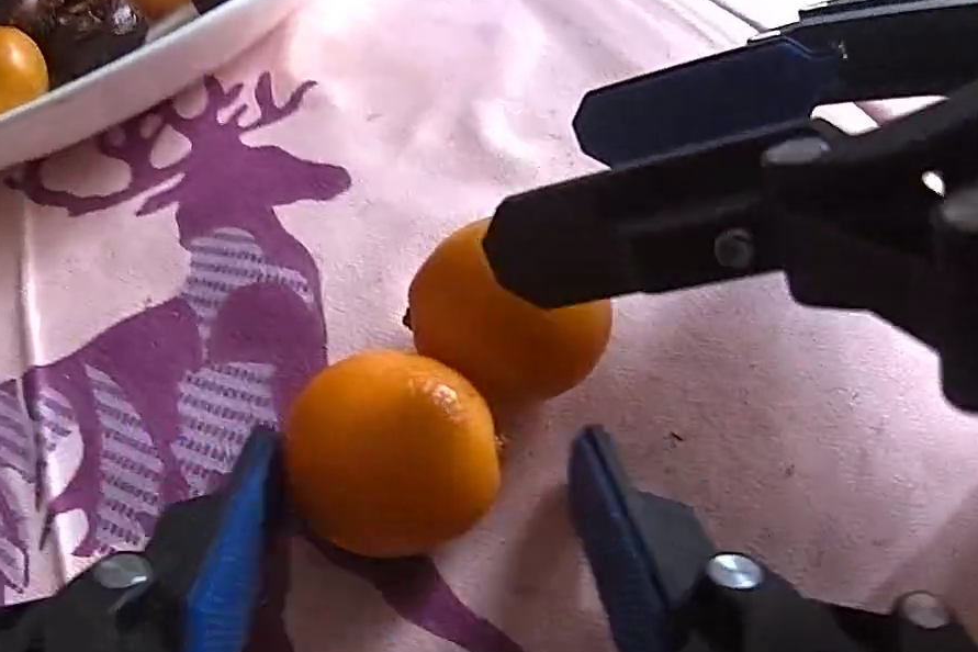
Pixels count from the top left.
What's the minimum gripper opening that fits around the big orange at x=389, y=437 in mm? Return JSON.
Answer: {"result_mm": 35}
